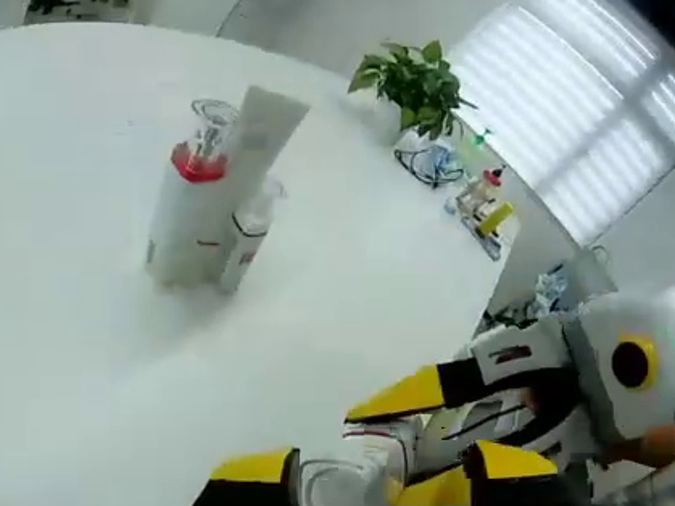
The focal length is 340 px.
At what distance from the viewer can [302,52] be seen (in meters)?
2.665

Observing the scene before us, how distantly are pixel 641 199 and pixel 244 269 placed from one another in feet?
8.474

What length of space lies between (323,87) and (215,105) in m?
1.047

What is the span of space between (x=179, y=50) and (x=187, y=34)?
0.217m

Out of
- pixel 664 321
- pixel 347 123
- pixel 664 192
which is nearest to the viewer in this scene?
pixel 664 321

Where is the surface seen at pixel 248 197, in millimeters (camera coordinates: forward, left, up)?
(286, 77, 49)

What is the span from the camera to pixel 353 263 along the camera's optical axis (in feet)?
1.587

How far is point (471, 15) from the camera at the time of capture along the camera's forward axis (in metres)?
1.956

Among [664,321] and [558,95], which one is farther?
[558,95]

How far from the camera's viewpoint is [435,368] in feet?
0.515

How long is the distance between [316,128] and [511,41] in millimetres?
2084

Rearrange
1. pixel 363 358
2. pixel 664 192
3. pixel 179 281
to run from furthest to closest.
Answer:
pixel 664 192, pixel 363 358, pixel 179 281

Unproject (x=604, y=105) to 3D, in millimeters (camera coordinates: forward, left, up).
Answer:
(1657, -1777, 1111)

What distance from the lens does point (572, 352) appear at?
0.151 meters

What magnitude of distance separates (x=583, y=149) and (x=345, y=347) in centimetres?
236.1

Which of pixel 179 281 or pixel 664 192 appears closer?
pixel 179 281

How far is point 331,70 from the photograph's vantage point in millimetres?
2588

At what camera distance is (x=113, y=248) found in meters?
0.277

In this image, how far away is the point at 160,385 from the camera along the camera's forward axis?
8.78 inches

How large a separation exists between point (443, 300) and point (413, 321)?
123 mm

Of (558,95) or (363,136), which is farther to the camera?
(558,95)

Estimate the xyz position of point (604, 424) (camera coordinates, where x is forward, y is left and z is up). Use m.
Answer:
(0.123, -0.142, -0.089)

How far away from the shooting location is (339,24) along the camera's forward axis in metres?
2.447
